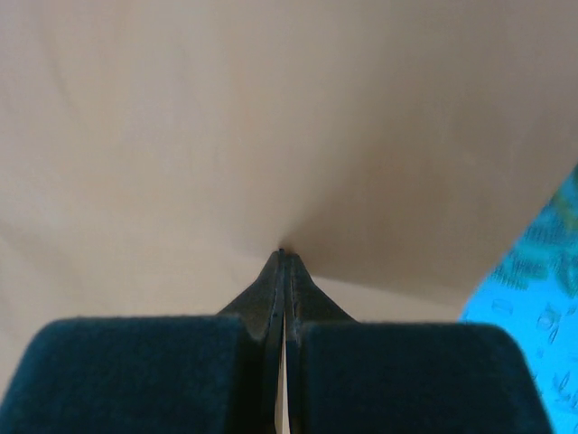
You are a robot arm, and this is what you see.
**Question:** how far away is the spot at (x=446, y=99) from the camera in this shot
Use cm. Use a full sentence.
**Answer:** The distance from the camera to the spot at (x=446, y=99) is 12.7 cm.

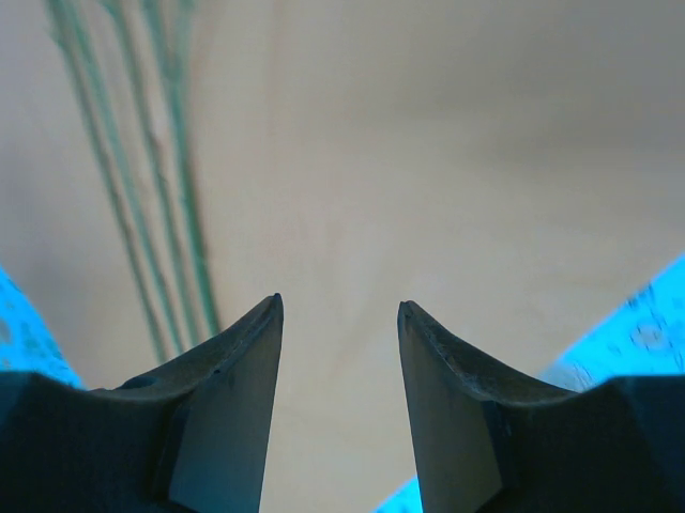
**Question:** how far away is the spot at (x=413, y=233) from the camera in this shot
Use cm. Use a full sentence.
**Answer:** The distance from the camera to the spot at (x=413, y=233) is 22.7 cm.

